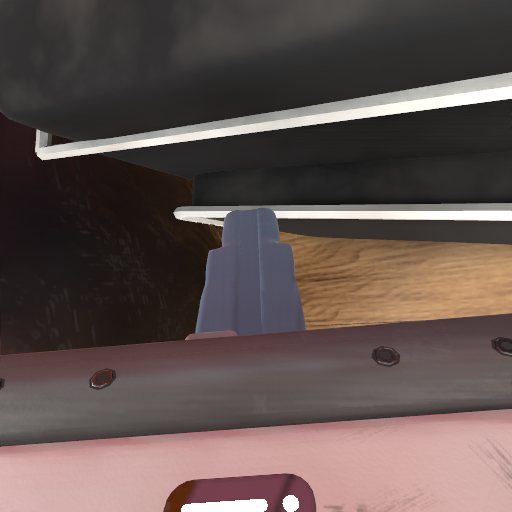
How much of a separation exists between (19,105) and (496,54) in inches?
8.24

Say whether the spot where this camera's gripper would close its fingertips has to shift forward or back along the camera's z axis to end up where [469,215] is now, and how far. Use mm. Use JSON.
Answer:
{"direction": "forward", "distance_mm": 35}

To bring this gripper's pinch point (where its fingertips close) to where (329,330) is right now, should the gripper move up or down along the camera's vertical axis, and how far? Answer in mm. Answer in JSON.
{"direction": "down", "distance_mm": 24}

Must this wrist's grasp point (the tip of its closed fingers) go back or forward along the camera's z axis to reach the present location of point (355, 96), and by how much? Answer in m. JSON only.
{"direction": "back", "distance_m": 0.022}

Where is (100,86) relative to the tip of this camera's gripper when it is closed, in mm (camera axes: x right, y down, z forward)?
(-63, -60, 3)

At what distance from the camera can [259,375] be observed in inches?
2.72

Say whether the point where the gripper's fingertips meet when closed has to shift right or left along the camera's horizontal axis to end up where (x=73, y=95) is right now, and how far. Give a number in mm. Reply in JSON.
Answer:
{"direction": "left", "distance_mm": 79}

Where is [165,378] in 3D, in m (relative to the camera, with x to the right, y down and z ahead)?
(-0.016, 0.022, 0.071)

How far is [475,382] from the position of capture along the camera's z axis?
6.4 centimetres

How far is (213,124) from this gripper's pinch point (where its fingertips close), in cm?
5.4

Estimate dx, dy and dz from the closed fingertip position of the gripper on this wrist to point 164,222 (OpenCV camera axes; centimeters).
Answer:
(-9.5, -2.5, 26.2)

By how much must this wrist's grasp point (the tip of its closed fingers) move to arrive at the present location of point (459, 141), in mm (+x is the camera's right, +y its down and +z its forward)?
(96, -43, 22)

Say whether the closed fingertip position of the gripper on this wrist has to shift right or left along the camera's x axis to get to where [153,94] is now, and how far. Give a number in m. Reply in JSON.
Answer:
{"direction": "left", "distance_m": 0.038}

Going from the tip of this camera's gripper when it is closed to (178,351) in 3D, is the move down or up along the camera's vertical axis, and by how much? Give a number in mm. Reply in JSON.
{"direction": "down", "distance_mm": 28}

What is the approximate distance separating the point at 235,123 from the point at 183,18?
1.81 inches

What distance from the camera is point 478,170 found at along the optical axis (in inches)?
7.95

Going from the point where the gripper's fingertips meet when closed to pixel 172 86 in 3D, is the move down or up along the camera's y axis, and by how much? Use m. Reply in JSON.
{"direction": "up", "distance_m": 0.053}

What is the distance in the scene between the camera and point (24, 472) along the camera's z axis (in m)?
0.057

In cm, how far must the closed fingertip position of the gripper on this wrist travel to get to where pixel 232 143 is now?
7.4

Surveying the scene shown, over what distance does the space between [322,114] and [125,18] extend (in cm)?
8.4
